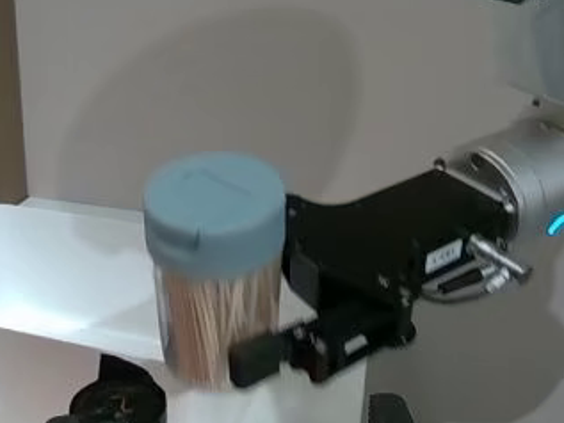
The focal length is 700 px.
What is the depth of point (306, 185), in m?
0.888
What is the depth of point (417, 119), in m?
0.822
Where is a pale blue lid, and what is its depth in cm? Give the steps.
Position in the image: (212, 207)
Endpoints: (145, 215), (283, 215)
Size in the image = 283 − 145 = 138 px
True size ≈ 4.8 cm
Distance = focal length × true size / size in the image = 700 × 4.8 / 138 = 24.3 cm
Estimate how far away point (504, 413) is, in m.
0.934
